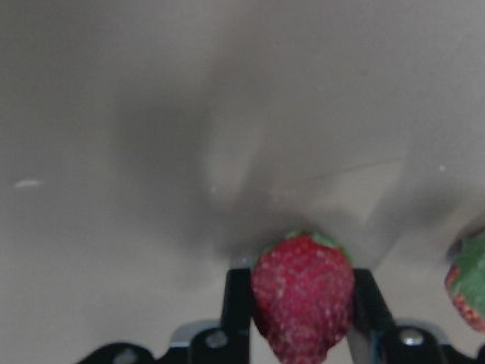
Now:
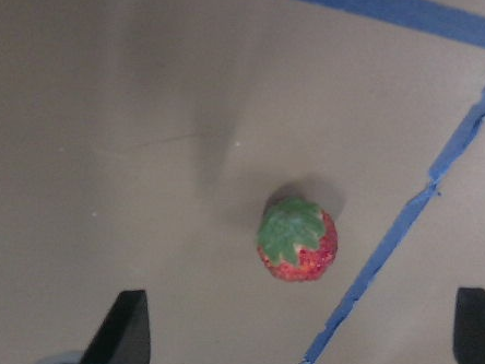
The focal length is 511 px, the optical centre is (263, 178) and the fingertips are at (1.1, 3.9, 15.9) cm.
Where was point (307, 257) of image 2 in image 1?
out of view
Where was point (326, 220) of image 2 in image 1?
out of view
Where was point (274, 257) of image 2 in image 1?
out of view
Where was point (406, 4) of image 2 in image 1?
out of view
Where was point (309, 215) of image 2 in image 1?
out of view
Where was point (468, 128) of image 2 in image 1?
out of view
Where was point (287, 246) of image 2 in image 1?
out of view
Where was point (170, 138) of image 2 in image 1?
[356, 166]
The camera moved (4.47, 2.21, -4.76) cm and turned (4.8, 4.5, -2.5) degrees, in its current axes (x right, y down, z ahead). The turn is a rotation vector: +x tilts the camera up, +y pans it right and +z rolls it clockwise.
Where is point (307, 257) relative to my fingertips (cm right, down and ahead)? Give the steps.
Match in image 1: out of view, so can't triangulate
Depth by eye ≈ 18.8 cm
Right of the camera = (x − centre x) × depth / focal length = (307 − 263) × 18.8 / 511 = 1.6 cm
Down from the camera = (y − centre y) × depth / focal length = (257 − 178) × 18.8 / 511 = 2.9 cm
From the fingertips = (right, down, depth) − fingertips = (1.6, 2.9, 18.8) − (1.1, 3.9, 15.9) = (0.5, -1.0, 2.9) cm
If I closed now, would that point be between the fingertips? no
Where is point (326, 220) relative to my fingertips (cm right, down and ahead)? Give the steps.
Match in image 1: out of view, so can't triangulate
Depth by eye ≈ 19.3 cm
Right of the camera = (x − centre x) × depth / focal length = (326 − 263) × 19.3 / 511 = 2.4 cm
Down from the camera = (y − centre y) × depth / focal length = (220 − 178) × 19.3 / 511 = 1.6 cm
From the fingertips = (right, down, depth) − fingertips = (2.4, 1.6, 19.3) − (1.1, 3.9, 15.9) = (1.3, -2.3, 3.4) cm
If I closed now, would that point be between the fingertips? no
